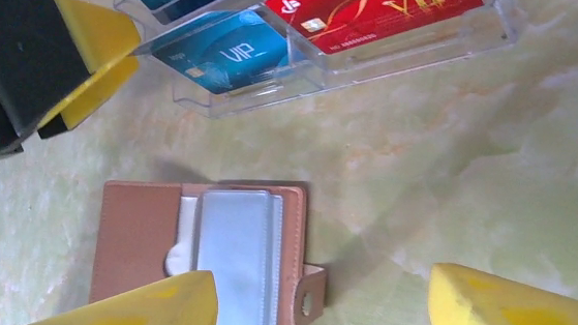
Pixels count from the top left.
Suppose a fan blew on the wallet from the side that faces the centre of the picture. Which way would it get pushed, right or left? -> left
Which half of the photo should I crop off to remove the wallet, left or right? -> left
